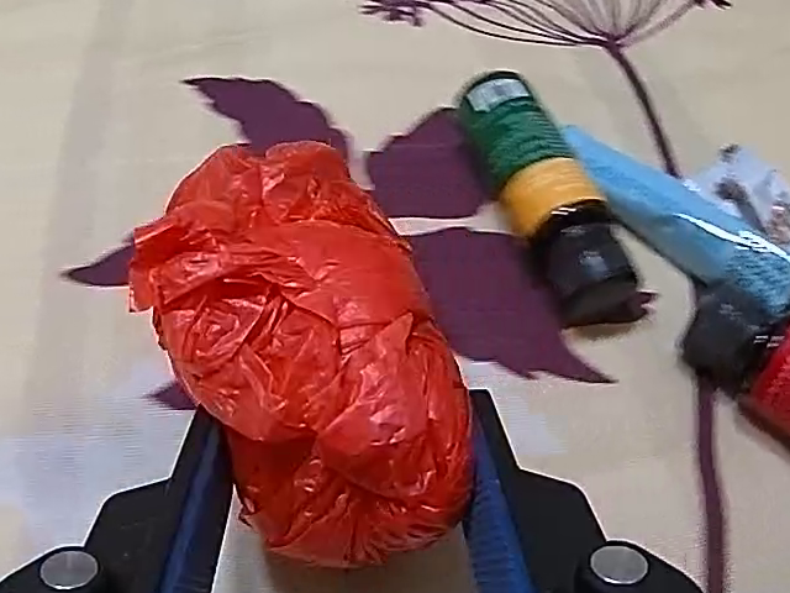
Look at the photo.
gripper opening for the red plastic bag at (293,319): 3.8 centimeters
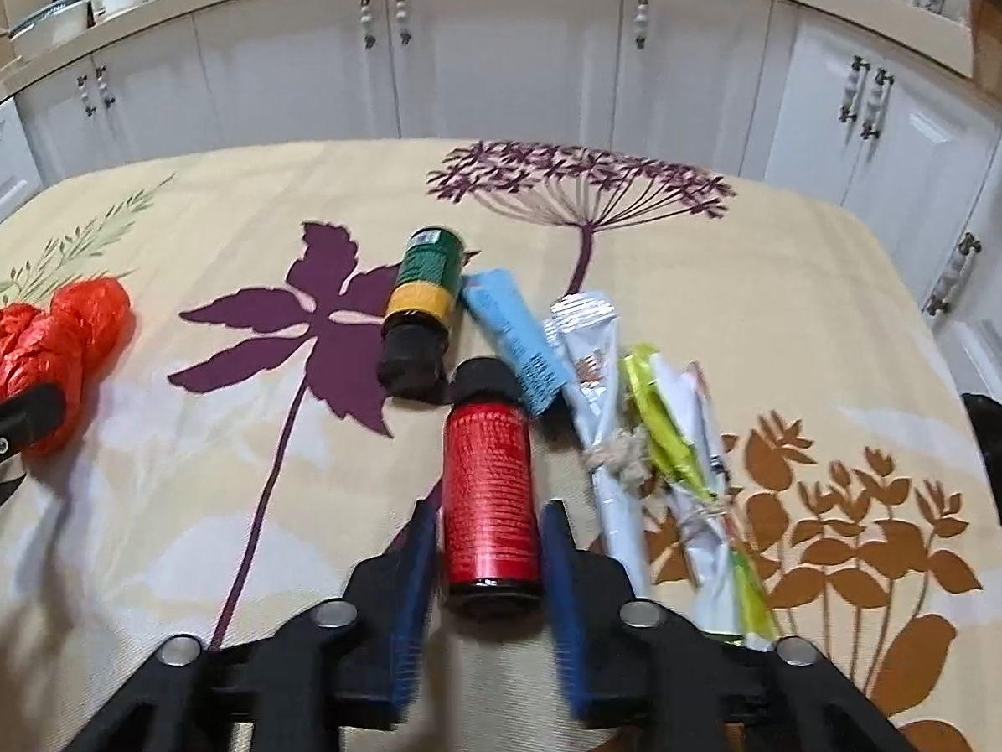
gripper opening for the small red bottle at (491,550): 2.1 centimeters
